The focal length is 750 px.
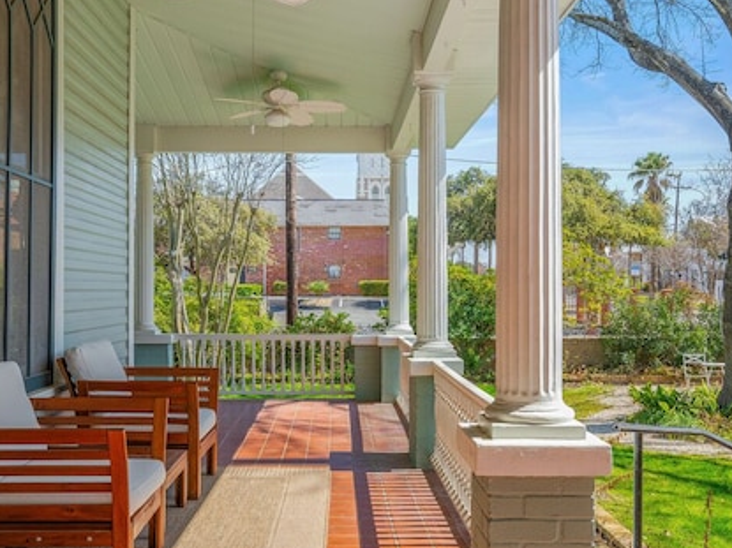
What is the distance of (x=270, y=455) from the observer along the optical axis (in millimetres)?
5839

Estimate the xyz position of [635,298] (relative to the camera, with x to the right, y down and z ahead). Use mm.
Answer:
(5144, 478, 14496)

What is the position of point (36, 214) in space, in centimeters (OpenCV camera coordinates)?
(-198, -36, 441)

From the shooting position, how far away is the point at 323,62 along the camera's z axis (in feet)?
22.8

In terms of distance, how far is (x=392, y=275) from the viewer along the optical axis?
8466mm

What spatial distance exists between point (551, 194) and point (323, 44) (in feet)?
14.0

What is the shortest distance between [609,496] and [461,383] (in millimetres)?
3425

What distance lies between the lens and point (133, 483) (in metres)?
3.08

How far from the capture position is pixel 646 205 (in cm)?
2238

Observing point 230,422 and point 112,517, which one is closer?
point 112,517

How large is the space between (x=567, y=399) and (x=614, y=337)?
3257 millimetres

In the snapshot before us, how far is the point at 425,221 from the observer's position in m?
5.64

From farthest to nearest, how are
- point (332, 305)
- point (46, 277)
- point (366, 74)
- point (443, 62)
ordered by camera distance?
1. point (332, 305)
2. point (366, 74)
3. point (443, 62)
4. point (46, 277)

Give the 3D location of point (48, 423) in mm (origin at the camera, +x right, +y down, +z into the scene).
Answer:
(-1801, 850, 4150)

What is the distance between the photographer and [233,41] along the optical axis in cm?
681

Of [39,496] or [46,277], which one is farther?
[46,277]

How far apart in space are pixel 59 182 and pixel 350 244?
21.9 meters

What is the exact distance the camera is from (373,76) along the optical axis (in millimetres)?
7135

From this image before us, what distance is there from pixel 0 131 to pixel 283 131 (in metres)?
5.37

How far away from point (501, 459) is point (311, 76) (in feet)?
18.8

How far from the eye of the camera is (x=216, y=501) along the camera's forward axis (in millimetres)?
4500

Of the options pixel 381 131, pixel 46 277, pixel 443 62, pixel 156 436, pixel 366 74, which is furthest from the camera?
pixel 381 131

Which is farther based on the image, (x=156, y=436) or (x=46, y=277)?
(x=46, y=277)
